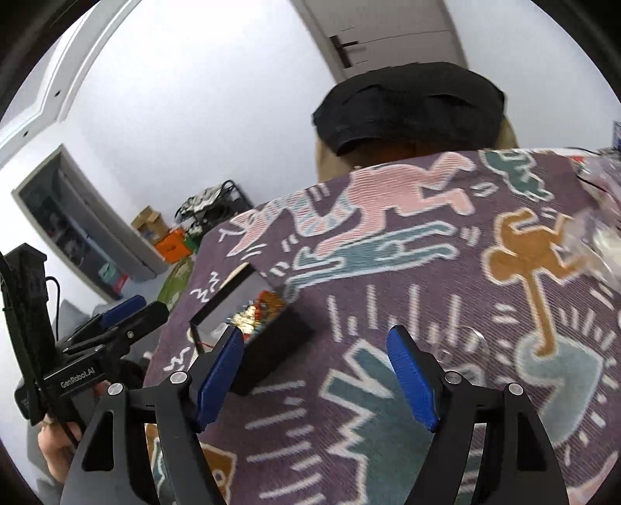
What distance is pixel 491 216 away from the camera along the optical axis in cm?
24.1

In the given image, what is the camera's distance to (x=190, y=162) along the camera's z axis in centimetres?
162.9

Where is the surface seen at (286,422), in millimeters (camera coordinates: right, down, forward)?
(-28, 153, 201)

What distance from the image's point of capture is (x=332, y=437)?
174 millimetres

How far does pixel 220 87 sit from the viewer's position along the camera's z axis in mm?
1177

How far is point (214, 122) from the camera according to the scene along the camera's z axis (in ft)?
4.53

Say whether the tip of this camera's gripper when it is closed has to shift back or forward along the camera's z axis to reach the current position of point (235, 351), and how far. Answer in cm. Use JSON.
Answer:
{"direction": "back", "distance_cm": 2.7}

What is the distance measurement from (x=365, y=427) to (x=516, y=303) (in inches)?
7.26

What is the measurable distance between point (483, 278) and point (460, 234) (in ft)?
0.23

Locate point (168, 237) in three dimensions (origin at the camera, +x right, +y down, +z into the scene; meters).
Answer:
(-1.528, -0.317, 2.160)

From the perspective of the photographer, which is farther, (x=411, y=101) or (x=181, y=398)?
(x=411, y=101)

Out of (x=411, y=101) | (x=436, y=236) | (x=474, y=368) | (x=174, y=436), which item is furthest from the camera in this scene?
(x=411, y=101)

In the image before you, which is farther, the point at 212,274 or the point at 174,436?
the point at 212,274

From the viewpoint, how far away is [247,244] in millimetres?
440

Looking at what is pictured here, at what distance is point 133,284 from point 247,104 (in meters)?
2.88

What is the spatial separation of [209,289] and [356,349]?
295 mm

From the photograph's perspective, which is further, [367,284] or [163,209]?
[163,209]

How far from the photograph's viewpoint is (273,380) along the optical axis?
0.24m

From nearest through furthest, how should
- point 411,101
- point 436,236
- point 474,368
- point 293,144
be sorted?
point 474,368
point 436,236
point 411,101
point 293,144

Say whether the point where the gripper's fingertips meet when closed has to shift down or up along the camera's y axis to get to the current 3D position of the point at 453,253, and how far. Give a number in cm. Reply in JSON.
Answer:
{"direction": "up", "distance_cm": 5.3}

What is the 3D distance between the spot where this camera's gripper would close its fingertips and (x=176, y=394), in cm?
8.2

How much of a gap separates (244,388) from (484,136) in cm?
60.0

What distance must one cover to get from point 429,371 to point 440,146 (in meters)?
0.51

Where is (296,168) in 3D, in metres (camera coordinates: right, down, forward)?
(-0.132, -0.738, 1.668)

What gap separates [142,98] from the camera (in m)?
1.14

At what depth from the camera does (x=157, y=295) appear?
2172mm

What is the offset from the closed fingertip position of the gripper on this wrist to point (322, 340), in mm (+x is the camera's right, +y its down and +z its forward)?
(7, 41, 118)
